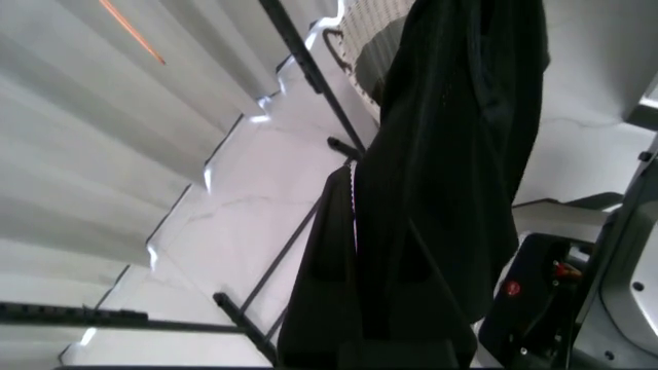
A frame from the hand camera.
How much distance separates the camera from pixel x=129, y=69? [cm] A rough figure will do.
Pixel x=129, y=69 lies at roughly 107 cm from the camera.
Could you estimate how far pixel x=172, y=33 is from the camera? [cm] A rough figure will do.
The distance between the lens and pixel x=172, y=33 is 111 cm.
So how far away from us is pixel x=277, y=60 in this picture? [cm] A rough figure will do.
Seen from the camera, pixel x=277, y=60 lies at a depth of 155 cm.
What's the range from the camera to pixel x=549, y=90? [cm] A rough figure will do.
From the viewpoint of this photo, pixel x=549, y=90 is 109 cm away.
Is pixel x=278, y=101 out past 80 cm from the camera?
Yes.
